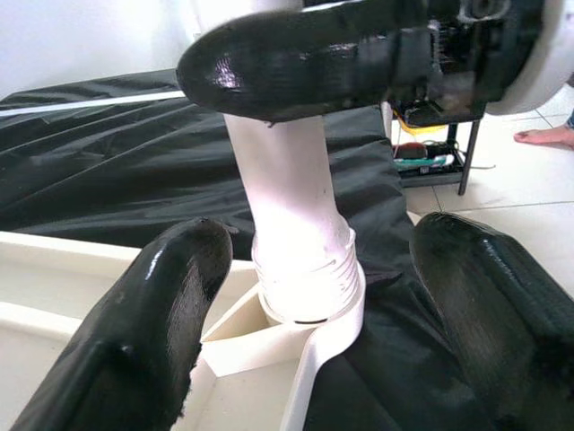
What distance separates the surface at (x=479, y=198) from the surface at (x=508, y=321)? About 102.7 cm.
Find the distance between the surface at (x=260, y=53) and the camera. About 7.7 cm.
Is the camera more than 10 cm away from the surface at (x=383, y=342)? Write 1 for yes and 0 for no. 1
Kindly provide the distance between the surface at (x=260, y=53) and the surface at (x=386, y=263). About 17.9 cm.
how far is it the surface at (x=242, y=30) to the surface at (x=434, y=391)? About 17.7 cm.
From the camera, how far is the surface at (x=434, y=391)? About 17.5 cm.
